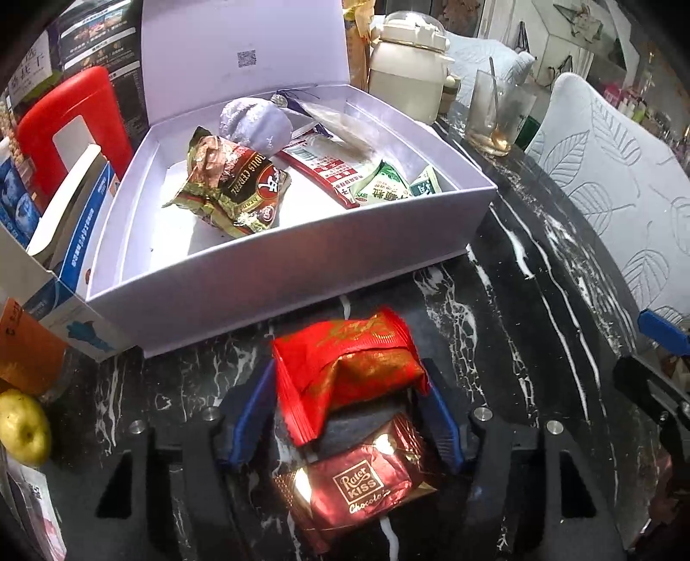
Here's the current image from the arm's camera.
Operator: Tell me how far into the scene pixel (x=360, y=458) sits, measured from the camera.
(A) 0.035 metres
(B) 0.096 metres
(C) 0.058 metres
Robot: B
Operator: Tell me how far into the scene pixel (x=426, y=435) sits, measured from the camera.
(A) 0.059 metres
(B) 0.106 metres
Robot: B
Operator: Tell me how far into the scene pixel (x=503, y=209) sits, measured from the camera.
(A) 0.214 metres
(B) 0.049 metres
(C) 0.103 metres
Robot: A
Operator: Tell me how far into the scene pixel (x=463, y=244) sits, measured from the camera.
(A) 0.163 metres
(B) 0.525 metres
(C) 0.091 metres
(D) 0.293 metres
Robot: A
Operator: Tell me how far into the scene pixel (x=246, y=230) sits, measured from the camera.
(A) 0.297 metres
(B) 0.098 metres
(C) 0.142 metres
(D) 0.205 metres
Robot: C
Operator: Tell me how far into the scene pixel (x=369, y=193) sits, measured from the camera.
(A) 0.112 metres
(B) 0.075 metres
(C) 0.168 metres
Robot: C
